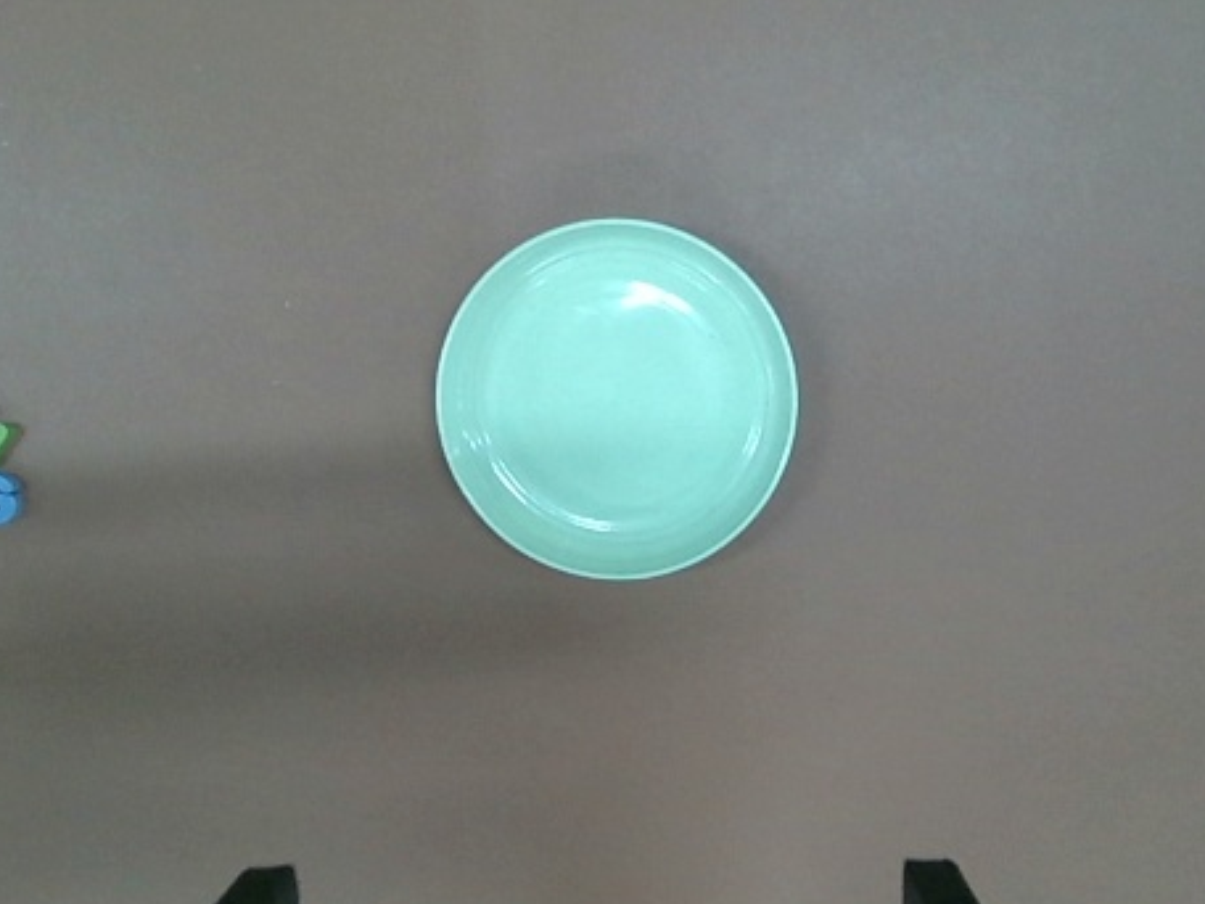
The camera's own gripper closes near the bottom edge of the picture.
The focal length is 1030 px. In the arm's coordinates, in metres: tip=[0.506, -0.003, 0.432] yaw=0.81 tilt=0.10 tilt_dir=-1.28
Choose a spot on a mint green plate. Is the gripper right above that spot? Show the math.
Mint green plate: at (619, 384)
Where the gripper would land: (678, 463)
Error right in the image ≈ -0.032 m
Error up in the image ≈ 0.045 m
Image right, in the arm's axes = (cos(yaw), sin(yaw)) = (cos(0.81), sin(0.81)) = (0.689, 0.724)
Image up, in the arm's axes = (-sin(yaw), cos(yaw)) = (-0.724, 0.689)
Move = error right · image right + error up · image up = -0.032 · (0.689, 0.724) + 0.045 · (-0.724, 0.689) = (-0.055, 0.008) m
New position = tip + move = (0.506, -0.003) + (-0.055, 0.008) = (0.451, 0.005) m
Distance to move = √((-0.055)² + 0.008²) = 0.056 m
Lined up (within 0.02 m)? 0.056 ≥ 0.02, so no
